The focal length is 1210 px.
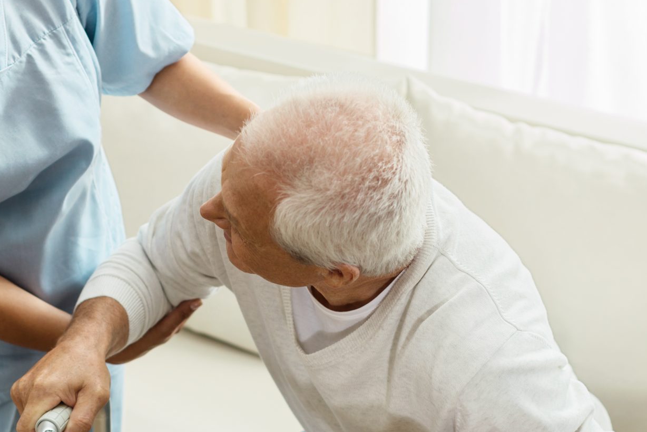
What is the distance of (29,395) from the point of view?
1197 mm

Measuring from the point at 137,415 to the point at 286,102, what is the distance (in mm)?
823

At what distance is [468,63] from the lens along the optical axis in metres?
2.34

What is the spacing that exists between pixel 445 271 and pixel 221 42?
3.39 ft

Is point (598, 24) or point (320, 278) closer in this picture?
point (320, 278)

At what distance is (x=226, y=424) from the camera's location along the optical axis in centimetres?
179

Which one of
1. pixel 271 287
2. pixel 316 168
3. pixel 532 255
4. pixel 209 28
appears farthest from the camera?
pixel 209 28

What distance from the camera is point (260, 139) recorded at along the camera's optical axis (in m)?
1.10

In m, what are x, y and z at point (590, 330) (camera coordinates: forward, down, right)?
(1.70, 0.16, 0.37)

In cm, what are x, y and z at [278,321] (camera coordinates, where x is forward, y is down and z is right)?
(132, 12, -5)

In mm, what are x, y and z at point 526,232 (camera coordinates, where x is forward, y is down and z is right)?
(1750, 24, 289)

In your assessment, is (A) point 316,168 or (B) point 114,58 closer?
(A) point 316,168

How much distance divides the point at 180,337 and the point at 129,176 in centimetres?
29

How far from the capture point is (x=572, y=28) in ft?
7.24

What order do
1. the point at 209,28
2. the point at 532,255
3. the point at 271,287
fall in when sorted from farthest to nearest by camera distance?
the point at 209,28
the point at 532,255
the point at 271,287

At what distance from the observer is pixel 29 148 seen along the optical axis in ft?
4.25

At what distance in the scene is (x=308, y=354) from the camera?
4.22 feet

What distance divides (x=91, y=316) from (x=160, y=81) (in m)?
0.34

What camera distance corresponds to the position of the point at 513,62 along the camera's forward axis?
2.32m

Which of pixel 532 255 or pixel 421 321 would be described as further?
pixel 532 255

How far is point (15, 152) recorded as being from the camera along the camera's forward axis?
1285 millimetres

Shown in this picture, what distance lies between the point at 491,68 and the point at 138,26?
3.43 ft

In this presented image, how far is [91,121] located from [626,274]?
2.56 feet
